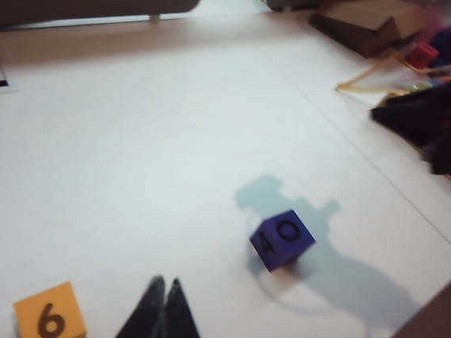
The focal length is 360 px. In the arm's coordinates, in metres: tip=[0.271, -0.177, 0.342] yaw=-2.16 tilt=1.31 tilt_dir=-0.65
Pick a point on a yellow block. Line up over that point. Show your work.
Yellow block: at (49, 315)
Where the gripper would land: below the image
Gap right in the image ≈ -0.070 m
Gap up in the image ≈ 0.085 m
Image right, in the arm's axes = (cos(yaw), sin(yaw)) = (cos(-2.16), sin(-2.16)) = (-0.556, -0.831)
Image up, in the arm's axes = (-sin(yaw), cos(yaw)) = (0.831, -0.556)
Move = gap right · image right + gap up · image up = -0.070 · (-0.556, -0.831) + 0.085 · (0.831, -0.556) = (0.110, 0.011) m
New position = tip + move = (0.271, -0.177) + (0.110, 0.011) = (0.381, -0.166) m
Length of the move = √(0.110² + 0.011²) = 0.111 m
Lined up before the move (within 0.02 m)? 0.111 ≥ 0.02, so no
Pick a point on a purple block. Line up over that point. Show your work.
Purple block: at (283, 236)
Where the gripper would land: below the image
Gap right in the image ≈ 0.170 m
Gap up in the image ≈ 0.204 m
Image right, in the arm's axes = (cos(yaw), sin(yaw)) = (cos(-2.16), sin(-2.16)) = (-0.556, -0.831)
Image up, in the arm's axes = (-sin(yaw), cos(yaw)) = (0.831, -0.556)
Move = gap right · image right + gap up · image up = 0.170 · (-0.556, -0.831) + 0.204 · (0.831, -0.556) = (0.075, -0.255) m
New position = tip + move = (0.271, -0.177) + (0.075, -0.255) = (0.346, -0.432) m
Length of the move = √(0.075² + (-0.255)²) = 0.266 m
Lined up before the move (within 0.02 m)? 0.266 ≥ 0.02, so no
